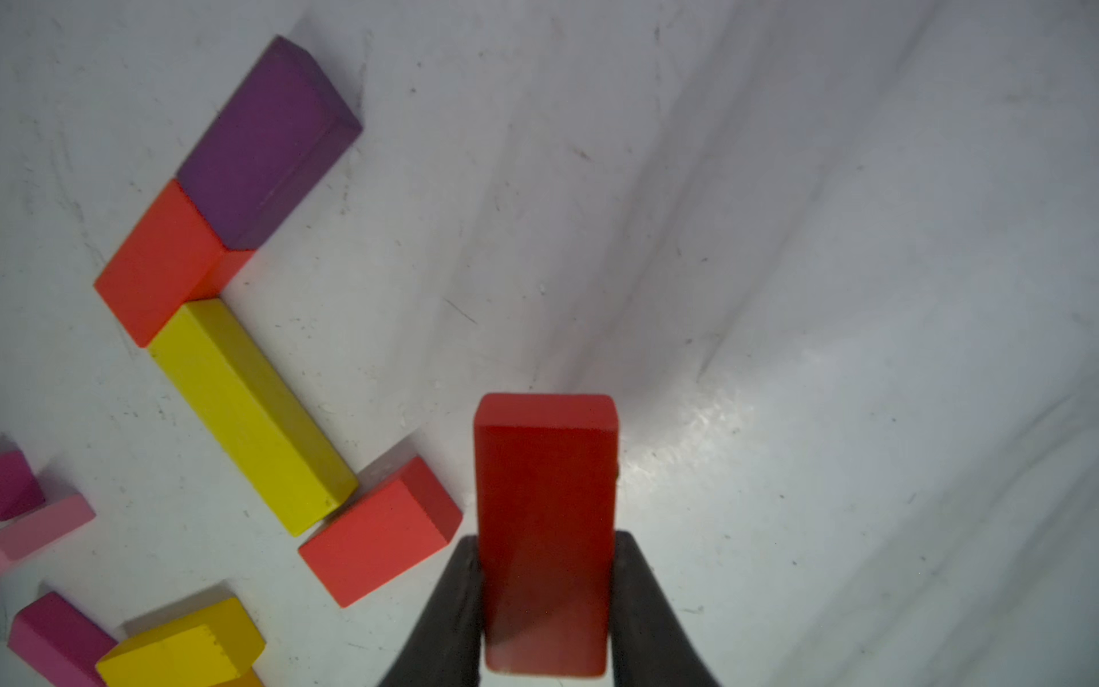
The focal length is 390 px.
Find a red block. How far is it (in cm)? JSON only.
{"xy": [402, 521], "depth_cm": 14.1}
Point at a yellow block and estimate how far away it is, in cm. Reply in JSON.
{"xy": [212, 361], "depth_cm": 14.3}
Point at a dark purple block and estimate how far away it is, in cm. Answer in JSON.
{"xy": [284, 130], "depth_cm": 11.9}
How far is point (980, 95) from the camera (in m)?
0.099
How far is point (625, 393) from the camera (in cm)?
13.2
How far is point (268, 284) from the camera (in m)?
0.148
